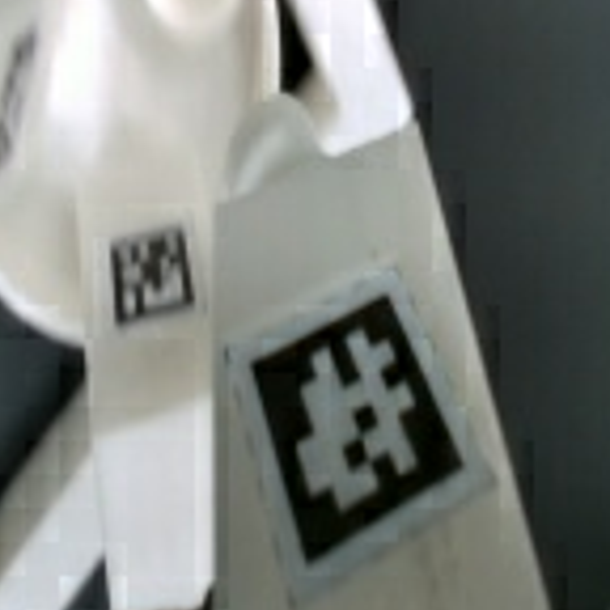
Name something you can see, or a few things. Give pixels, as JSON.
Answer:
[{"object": "held leg", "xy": [357, 425]}]

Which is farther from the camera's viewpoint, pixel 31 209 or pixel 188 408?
pixel 31 209

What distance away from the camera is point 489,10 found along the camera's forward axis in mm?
264

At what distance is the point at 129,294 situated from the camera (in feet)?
0.593

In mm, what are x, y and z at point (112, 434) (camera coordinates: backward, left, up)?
(-160, 45, -17)

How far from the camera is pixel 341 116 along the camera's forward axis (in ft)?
0.742

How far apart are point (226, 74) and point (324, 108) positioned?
3.4 centimetres

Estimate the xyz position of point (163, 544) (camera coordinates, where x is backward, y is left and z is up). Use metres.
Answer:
(-0.170, 0.036, -0.034)

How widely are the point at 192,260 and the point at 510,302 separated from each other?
17.3 cm

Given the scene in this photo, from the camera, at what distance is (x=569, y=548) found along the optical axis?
36.1 cm

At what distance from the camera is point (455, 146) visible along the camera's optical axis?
0.905 ft

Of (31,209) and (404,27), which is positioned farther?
(404,27)

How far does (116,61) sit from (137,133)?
0.048ft

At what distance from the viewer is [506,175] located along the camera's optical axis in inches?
11.28

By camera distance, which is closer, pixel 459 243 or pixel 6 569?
pixel 6 569

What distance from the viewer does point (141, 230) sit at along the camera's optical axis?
0.192 m

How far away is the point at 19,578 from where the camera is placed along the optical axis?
235 millimetres
